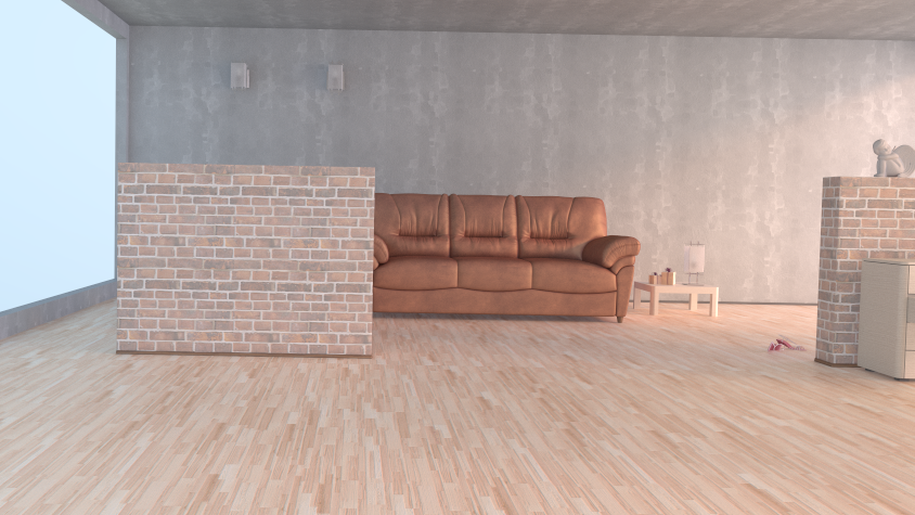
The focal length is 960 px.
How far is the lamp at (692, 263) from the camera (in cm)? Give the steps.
Opposite edges: (694, 243), (693, 283)
Actual span ≈ 34.1 cm
Apparent span = √((694 - 693)² + (283 - 243)²) = 40 px
Depth = focal length × actual span / apparent span = 960 × 34.1 / 40 = 818.4 cm
